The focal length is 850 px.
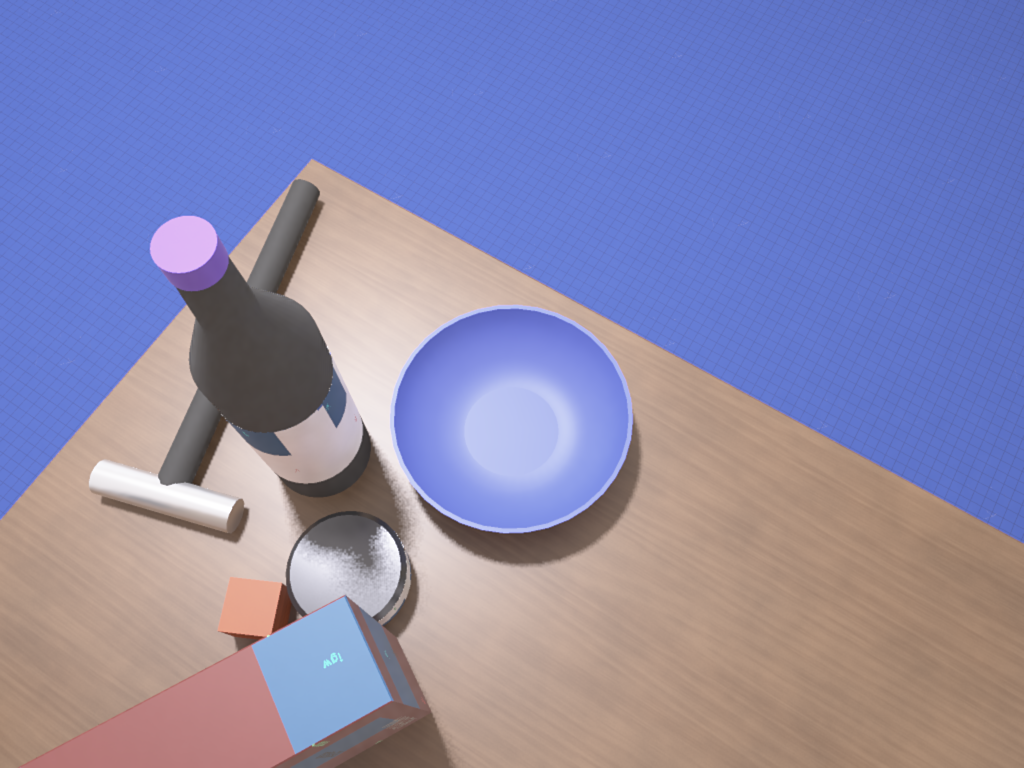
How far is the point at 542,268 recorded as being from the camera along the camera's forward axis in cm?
177.3

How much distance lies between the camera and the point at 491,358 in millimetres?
681

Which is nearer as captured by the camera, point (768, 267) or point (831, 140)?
point (768, 267)

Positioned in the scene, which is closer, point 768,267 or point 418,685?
point 418,685

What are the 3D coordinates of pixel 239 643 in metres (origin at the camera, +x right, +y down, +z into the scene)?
(-0.195, 0.185, 0.609)

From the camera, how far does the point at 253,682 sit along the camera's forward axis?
1.334ft

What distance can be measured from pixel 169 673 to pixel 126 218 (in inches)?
57.62

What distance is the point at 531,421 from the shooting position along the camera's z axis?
0.67 m

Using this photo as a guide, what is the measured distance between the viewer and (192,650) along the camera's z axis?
60.7 cm

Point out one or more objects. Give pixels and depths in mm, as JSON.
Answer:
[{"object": "can", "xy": [349, 565], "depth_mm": 595}, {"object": "cube", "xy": [254, 608], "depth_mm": 583}]

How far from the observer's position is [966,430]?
5.363ft

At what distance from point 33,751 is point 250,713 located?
289 mm

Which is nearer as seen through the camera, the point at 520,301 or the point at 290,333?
the point at 290,333

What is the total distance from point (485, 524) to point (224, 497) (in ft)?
0.64

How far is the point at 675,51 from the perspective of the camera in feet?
6.54

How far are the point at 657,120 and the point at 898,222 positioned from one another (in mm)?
564

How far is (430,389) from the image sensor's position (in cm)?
66.4

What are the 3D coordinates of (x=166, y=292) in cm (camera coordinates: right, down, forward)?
(-71.1, -18.8, 175.4)
